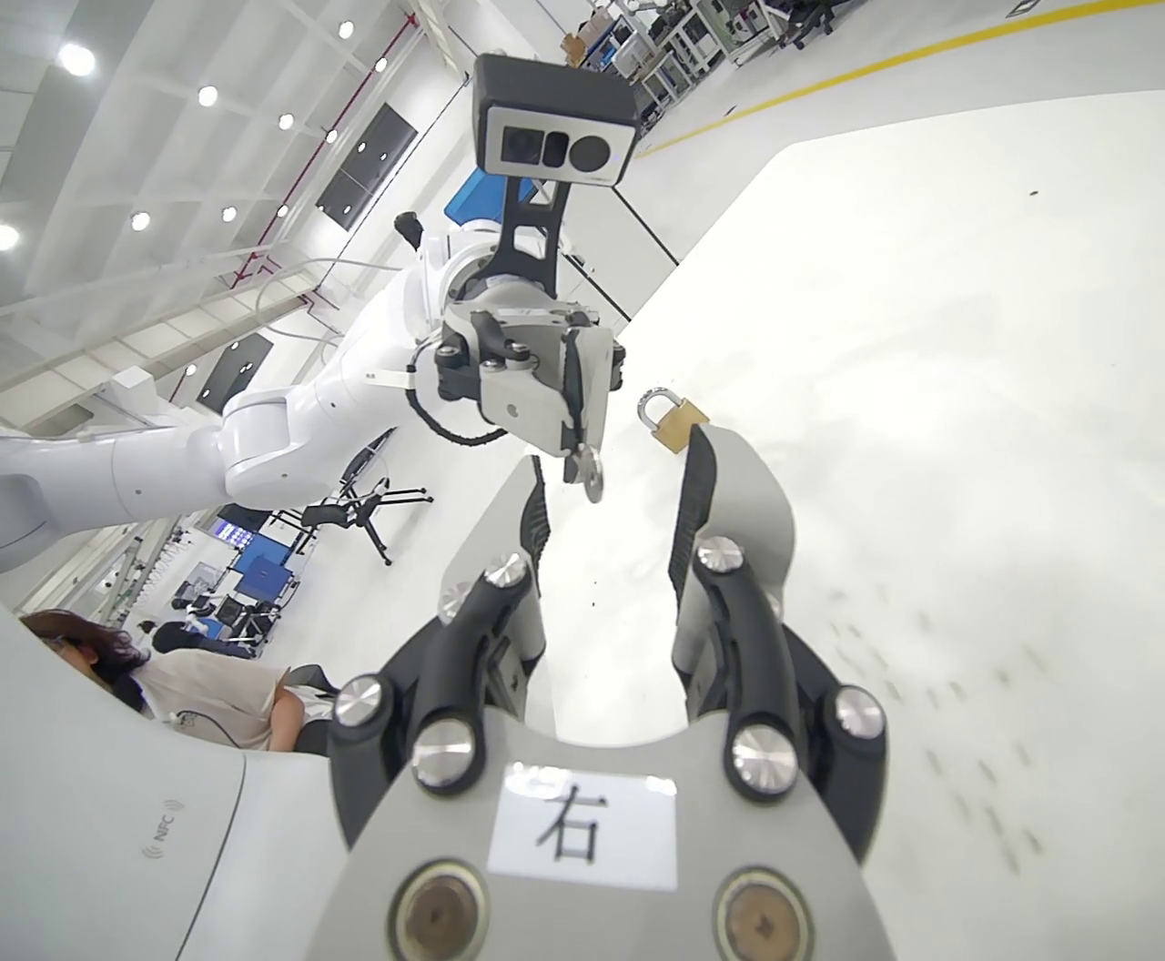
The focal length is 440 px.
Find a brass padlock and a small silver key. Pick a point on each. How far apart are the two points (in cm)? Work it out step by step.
Brass padlock: at (673, 419), depth ≈ 39.0 cm
Small silver key: at (592, 473), depth ≈ 16.1 cm
Gap in the image plane ≈ 9.0 cm
Depth gap = 39.0 − 16.1 = 22.9 cm
Distance = √(gap in the image plane² + depth gap²) = √(9.0² + 22.9²) = 24.6 cm
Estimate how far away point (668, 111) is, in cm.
496.4
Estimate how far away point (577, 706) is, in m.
0.332
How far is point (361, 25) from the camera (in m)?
4.515
